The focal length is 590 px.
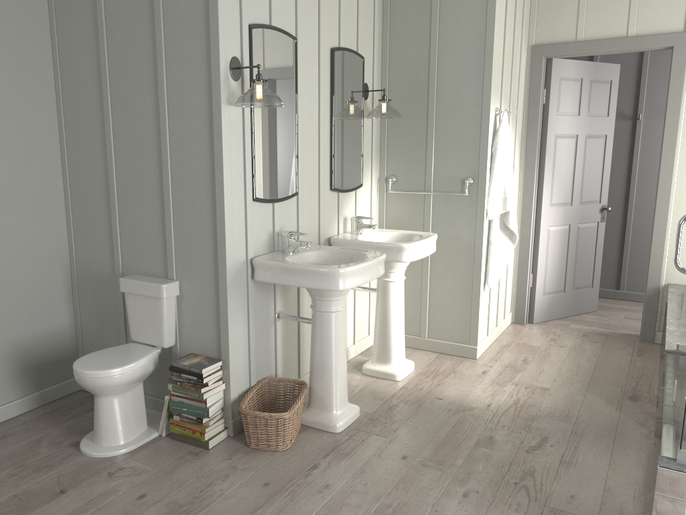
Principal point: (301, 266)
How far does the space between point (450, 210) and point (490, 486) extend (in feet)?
6.52

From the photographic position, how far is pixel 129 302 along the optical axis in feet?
10.2

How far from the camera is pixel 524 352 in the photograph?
424 centimetres

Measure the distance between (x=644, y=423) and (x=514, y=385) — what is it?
2.40ft

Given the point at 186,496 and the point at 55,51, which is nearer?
the point at 186,496

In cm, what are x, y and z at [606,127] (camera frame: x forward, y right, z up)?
(492, 253, 116)

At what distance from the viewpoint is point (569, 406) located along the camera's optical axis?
11.0ft

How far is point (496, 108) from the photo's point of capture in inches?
154

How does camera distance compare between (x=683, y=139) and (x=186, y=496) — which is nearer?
(x=186, y=496)

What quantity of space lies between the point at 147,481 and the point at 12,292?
1.32 m

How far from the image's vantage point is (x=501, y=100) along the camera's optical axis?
3.99 metres

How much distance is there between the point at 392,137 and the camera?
4160mm

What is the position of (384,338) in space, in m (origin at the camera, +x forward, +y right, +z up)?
(3.77, 0.53, -0.46)

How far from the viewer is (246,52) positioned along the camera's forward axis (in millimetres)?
2805

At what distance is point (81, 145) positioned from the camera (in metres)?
3.26

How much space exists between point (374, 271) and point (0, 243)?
6.41 ft

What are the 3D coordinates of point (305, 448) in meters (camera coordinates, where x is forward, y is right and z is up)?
(2.90, 0.02, -0.89)

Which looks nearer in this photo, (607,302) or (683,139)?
(683,139)

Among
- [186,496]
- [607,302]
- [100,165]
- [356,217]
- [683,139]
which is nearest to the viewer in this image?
[186,496]

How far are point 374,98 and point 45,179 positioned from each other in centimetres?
216

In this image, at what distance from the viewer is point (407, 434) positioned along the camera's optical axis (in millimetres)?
3035

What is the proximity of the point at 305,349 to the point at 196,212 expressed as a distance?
1.16m

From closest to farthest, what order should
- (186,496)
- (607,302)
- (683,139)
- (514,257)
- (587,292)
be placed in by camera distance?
(186,496) → (683,139) → (514,257) → (587,292) → (607,302)
